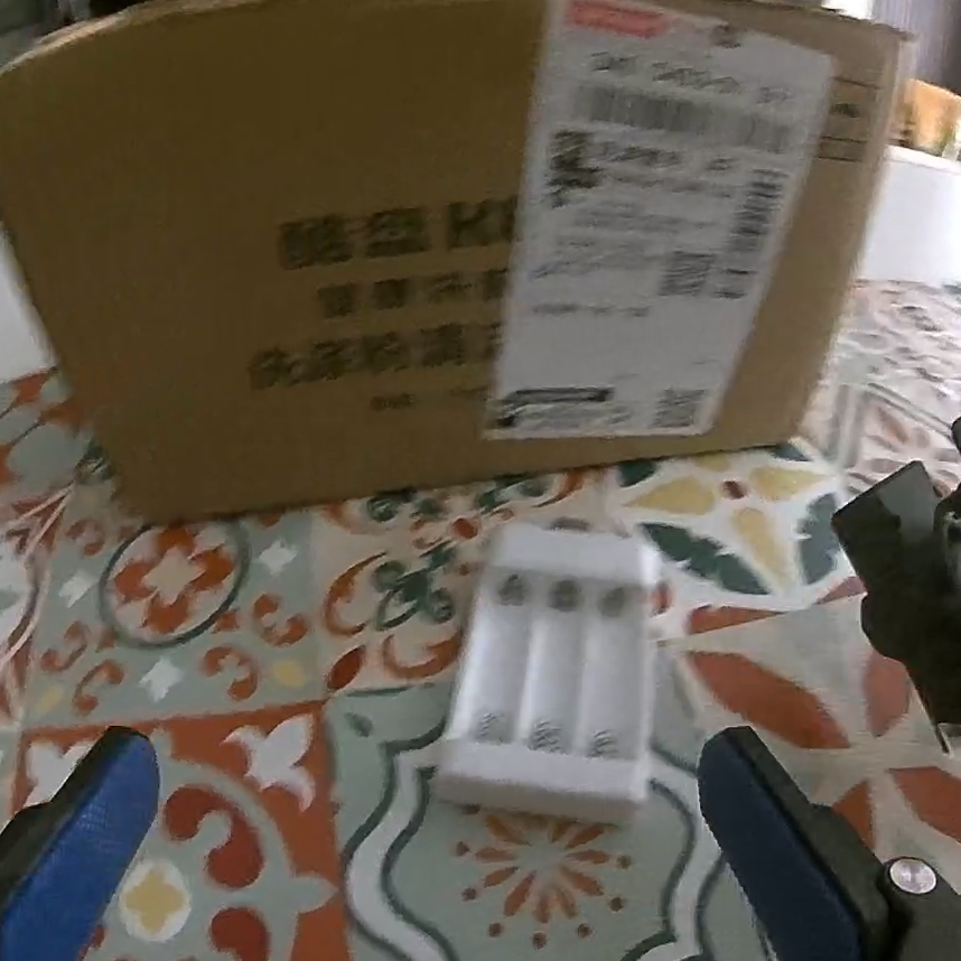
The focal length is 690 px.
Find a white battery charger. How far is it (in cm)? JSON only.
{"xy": [554, 683], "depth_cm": 16.6}
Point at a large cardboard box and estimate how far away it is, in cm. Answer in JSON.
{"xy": [437, 230], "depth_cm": 15.0}
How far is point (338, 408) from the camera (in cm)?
18.9
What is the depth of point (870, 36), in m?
0.11
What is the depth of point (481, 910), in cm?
13.8
